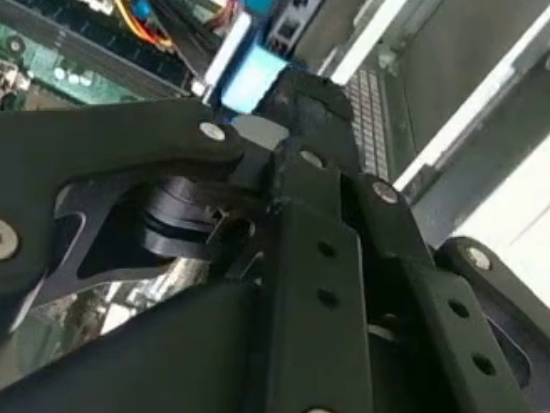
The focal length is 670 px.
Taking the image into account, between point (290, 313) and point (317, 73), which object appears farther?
point (317, 73)

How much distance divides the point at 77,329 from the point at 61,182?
1.353ft

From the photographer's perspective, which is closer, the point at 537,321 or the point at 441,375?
the point at 441,375

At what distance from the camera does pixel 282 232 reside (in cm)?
9.4

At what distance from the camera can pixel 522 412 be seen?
3.42 inches

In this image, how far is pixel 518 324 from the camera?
11.4 cm

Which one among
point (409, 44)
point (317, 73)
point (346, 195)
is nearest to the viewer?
point (346, 195)

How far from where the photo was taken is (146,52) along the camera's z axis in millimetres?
365

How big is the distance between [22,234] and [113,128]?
30mm

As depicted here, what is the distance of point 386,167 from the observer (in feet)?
0.990

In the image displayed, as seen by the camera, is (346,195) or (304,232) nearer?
(304,232)

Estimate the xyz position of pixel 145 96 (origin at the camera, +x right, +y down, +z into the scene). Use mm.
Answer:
(-78, -66, 395)

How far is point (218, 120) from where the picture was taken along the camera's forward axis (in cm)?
12.0

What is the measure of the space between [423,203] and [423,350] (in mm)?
150

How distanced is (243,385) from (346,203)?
60mm

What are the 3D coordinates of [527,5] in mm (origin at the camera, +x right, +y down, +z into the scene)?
(92, -73, 236)

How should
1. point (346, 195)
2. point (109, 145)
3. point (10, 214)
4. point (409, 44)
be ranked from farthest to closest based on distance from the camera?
point (409, 44) > point (346, 195) > point (109, 145) > point (10, 214)

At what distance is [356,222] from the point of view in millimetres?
124

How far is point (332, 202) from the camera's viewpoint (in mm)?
119

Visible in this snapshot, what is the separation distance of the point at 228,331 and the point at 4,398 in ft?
0.092

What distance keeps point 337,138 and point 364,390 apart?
0.249 feet

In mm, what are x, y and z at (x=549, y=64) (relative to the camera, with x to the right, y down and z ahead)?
(85, -44, 204)

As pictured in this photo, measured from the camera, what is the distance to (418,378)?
9.4 cm
